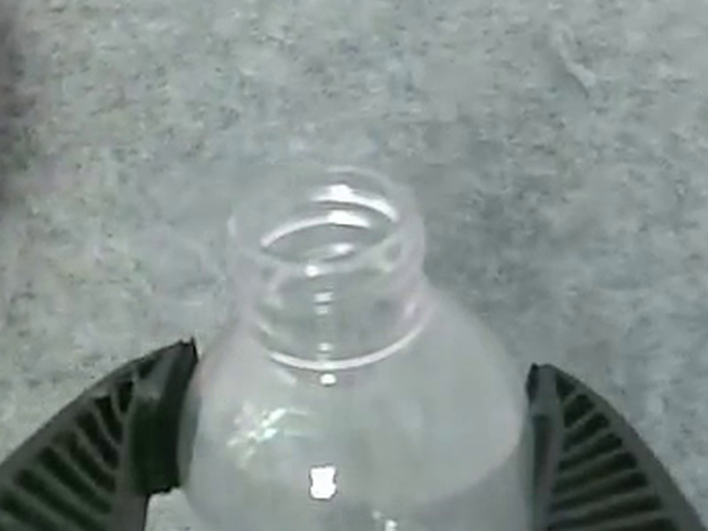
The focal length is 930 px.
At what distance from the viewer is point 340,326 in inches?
4.33

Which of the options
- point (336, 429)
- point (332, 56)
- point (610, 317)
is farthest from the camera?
point (332, 56)

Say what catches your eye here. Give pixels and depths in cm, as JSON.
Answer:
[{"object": "bare bottle", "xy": [322, 334], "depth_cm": 11.0}]

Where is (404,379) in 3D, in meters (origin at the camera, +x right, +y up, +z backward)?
(0.006, -0.014, -0.113)

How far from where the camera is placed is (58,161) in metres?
0.289

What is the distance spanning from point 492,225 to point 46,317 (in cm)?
13.8

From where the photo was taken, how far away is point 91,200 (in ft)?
0.934

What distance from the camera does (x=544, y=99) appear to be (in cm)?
31.2

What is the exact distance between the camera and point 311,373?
4.42 inches

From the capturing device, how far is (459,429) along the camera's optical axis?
0.368 feet

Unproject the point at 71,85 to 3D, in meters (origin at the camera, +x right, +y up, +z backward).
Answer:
(-0.093, 0.060, -0.301)

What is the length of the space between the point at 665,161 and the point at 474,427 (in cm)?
21.8

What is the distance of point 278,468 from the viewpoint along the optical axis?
11.2cm

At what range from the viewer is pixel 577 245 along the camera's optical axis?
0.955ft

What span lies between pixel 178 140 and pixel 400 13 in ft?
0.299

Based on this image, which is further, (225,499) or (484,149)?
(484,149)

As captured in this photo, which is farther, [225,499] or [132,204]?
[132,204]

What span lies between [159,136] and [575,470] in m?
0.218
